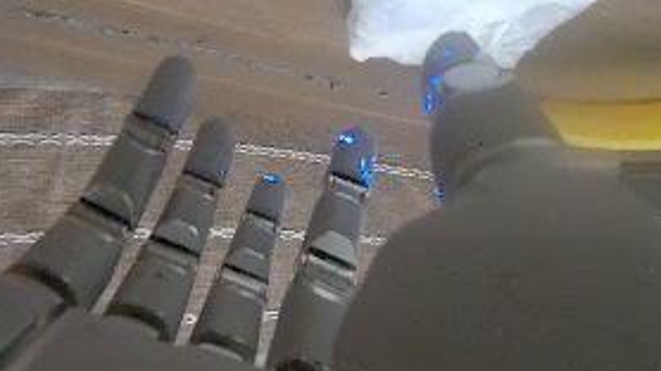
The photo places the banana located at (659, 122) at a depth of 45.3cm.
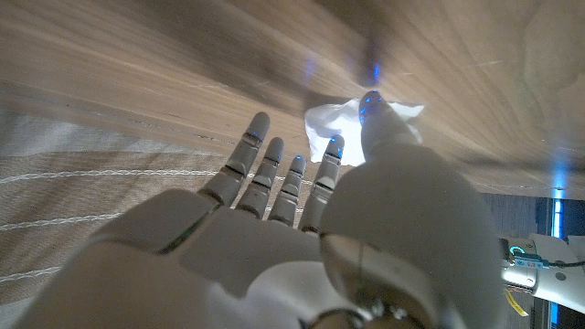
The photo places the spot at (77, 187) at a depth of 50.8cm.
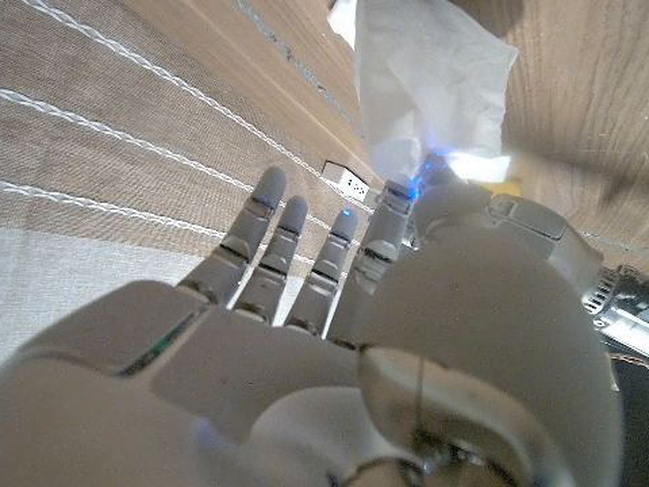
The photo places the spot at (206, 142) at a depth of 54.4cm.
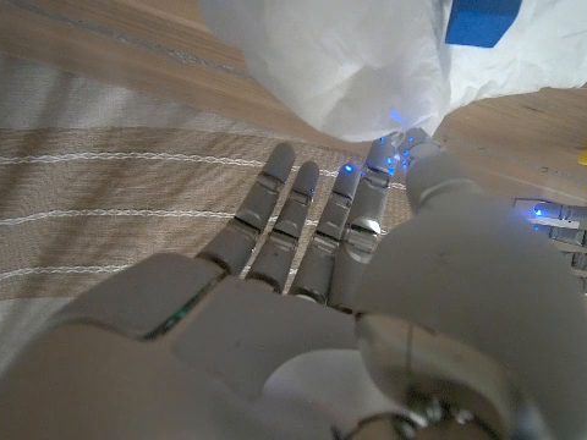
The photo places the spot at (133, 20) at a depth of 28.0cm.
